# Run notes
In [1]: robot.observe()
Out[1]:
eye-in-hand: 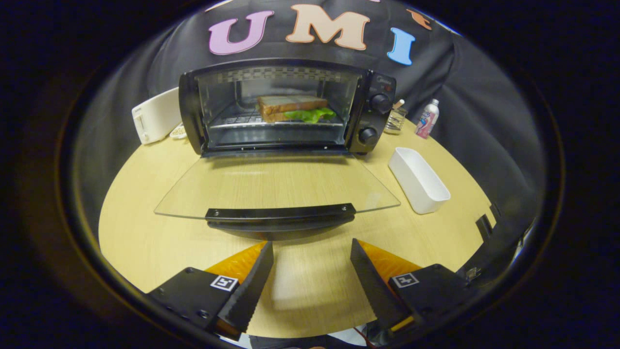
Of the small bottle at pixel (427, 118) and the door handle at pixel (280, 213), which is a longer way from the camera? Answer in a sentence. Looking at the small bottle at pixel (427, 118) and the door handle at pixel (280, 213), the one further back is the small bottle.
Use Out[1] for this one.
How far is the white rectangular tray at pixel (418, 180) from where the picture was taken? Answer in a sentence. The camera sees the white rectangular tray at pixel (418, 180) at a depth of 19.0 centimetres.
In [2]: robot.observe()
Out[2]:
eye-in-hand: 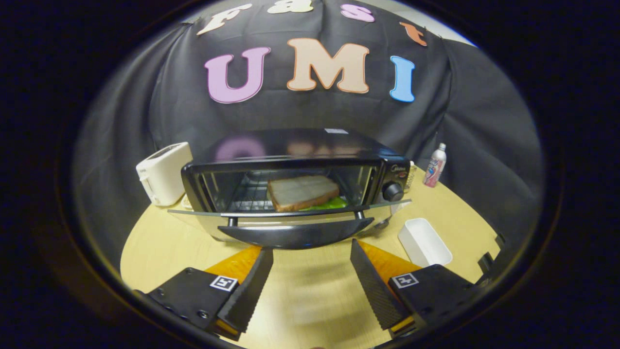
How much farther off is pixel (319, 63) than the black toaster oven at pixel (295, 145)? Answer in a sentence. The difference in camera distance, pixel (319, 63) minus the black toaster oven at pixel (295, 145), is 25.6 centimetres.
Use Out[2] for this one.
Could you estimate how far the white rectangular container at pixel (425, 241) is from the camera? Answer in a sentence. The white rectangular container at pixel (425, 241) appears at a camera distance of 22.1 centimetres.
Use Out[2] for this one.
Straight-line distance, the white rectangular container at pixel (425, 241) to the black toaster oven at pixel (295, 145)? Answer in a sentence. The segment joining the white rectangular container at pixel (425, 241) and the black toaster oven at pixel (295, 145) has a length of 30.9 centimetres.
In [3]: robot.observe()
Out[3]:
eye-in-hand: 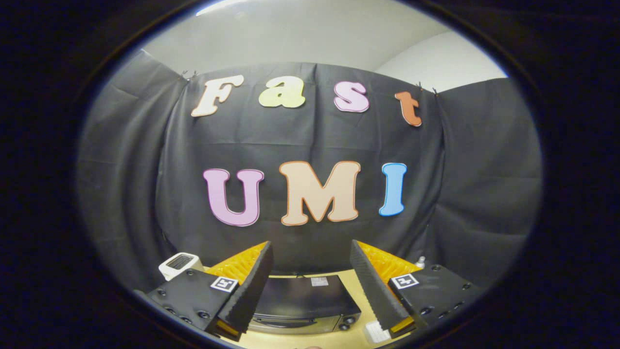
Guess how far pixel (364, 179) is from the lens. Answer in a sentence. The camera is separated from pixel (364, 179) by 69.4 centimetres.
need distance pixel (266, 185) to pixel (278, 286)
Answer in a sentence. Pixel (266, 185) and pixel (278, 286) sit about 44.2 centimetres from each other.
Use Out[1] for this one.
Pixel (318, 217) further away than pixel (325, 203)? No
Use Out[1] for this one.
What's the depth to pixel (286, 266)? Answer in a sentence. The range from the camera to pixel (286, 266) is 14.3 centimetres.
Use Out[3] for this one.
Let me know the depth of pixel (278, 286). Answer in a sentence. From where the picture was taken, pixel (278, 286) is about 35.1 centimetres away.
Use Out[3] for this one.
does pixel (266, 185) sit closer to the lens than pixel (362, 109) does Yes
